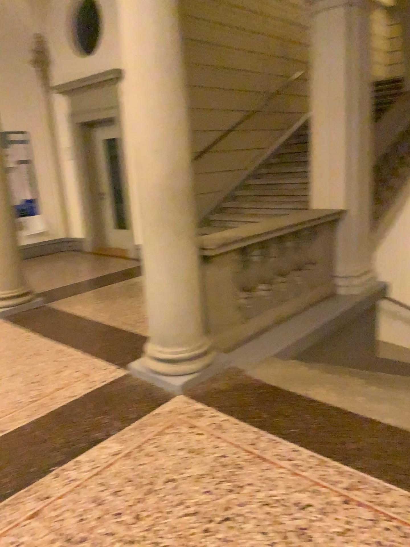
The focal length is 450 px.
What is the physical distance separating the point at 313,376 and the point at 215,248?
45.5 inches

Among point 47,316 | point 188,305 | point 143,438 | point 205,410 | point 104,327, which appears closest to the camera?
point 143,438

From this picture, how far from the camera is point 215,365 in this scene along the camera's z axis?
3275 mm

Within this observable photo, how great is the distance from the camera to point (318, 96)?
176 inches

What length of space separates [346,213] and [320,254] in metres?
0.49

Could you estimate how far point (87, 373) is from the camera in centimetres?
329

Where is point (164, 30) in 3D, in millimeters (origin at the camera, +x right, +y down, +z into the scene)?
(-234, -1400, 2670)

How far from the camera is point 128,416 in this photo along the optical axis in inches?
106

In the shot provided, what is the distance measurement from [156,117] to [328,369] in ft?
6.67

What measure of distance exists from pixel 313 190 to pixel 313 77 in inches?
43.5

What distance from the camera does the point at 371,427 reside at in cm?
246

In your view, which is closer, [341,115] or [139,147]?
[139,147]

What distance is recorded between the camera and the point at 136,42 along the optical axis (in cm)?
263

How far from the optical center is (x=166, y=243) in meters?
2.91

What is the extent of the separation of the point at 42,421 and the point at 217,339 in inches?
53.7

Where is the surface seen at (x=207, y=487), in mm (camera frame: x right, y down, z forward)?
(14, 1009, 2080)

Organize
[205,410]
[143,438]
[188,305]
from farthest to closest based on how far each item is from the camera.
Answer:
[188,305]
[205,410]
[143,438]

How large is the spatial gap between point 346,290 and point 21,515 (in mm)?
3749

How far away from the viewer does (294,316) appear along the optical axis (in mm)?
4238

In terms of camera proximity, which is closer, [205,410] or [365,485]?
[365,485]

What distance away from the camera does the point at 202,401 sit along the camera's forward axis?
2.82 meters

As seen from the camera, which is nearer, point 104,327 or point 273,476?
point 273,476

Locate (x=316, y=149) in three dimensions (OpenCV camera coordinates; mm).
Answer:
(1138, -1198, 4602)
